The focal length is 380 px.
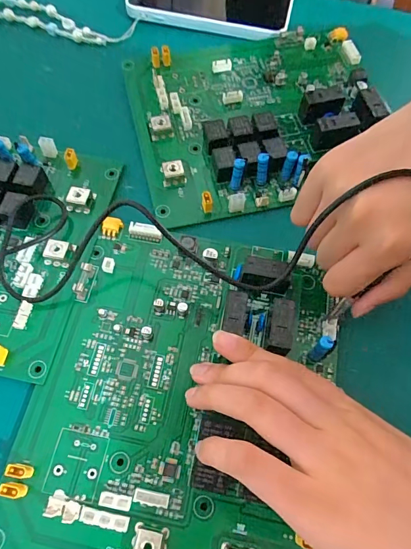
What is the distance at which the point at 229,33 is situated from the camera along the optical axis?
1.186 ft

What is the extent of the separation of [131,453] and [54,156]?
22.5 centimetres

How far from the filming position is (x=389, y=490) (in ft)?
0.469

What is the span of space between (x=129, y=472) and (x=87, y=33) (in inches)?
14.57

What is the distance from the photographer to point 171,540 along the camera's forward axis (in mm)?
185

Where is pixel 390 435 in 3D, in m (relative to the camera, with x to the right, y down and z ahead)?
(0.082, 0.072, 0.167)

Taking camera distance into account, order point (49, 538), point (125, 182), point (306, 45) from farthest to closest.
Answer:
point (306, 45) > point (125, 182) > point (49, 538)

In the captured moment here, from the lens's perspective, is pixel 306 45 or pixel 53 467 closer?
pixel 53 467

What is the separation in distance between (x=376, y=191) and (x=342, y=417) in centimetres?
10.8

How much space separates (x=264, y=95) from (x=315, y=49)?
73mm

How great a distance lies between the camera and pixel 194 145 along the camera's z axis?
0.300 m

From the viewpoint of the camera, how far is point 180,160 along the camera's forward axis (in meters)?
0.284

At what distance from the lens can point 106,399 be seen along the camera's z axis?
21.4cm

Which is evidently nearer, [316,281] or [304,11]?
[316,281]

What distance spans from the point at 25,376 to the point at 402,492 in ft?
0.651

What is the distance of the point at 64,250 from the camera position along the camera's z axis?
249 millimetres

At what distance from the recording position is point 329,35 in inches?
13.89

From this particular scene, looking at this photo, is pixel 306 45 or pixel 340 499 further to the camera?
pixel 306 45

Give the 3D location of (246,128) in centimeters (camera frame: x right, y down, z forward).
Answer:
(3.1, -10.9, 28.9)

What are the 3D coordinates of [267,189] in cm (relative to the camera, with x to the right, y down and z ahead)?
(4.6, -6.2, 28.5)

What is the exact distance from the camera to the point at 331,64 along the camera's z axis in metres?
0.341

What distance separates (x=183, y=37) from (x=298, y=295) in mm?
280

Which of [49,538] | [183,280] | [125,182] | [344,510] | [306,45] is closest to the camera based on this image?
[344,510]
